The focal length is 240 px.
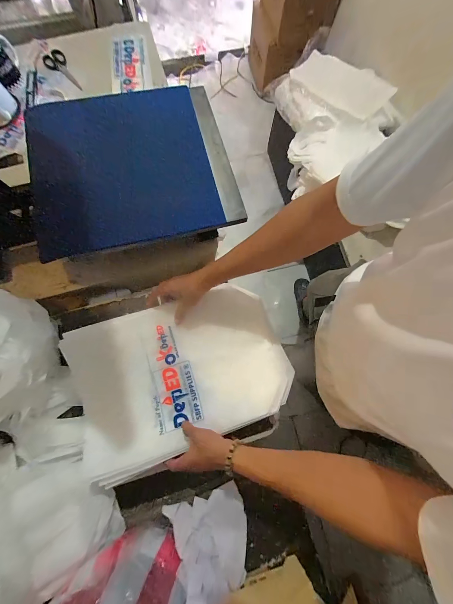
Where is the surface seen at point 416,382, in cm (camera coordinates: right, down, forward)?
(18.7, 7.9, 23.6)

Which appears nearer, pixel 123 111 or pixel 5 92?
pixel 123 111

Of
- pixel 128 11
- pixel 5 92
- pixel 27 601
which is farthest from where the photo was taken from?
pixel 128 11

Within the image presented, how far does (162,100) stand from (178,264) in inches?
14.67

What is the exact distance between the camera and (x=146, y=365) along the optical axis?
538mm

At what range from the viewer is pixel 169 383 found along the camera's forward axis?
0.53 meters

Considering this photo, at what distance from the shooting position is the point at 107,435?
481mm

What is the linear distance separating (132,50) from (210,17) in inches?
73.26

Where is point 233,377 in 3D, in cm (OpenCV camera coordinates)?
(1.5, 16.4, 52.1)

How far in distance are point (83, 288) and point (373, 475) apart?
0.67 m

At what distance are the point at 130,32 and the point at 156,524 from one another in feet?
4.37

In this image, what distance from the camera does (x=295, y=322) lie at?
1.30 m

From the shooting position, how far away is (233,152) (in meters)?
1.70

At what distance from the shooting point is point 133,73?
2.404 feet

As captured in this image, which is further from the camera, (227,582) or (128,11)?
(128,11)

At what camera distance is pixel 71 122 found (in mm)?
545

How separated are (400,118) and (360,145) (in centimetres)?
20.2

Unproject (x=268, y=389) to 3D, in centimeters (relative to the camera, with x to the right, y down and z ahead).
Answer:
(8.9, 18.7, 51.1)

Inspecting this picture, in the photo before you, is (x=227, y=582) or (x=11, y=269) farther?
(x=11, y=269)

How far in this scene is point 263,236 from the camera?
404 mm

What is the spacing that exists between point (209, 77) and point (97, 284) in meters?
1.88

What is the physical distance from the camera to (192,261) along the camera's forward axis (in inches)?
25.02

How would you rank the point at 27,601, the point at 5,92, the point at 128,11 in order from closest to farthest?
the point at 27,601, the point at 5,92, the point at 128,11
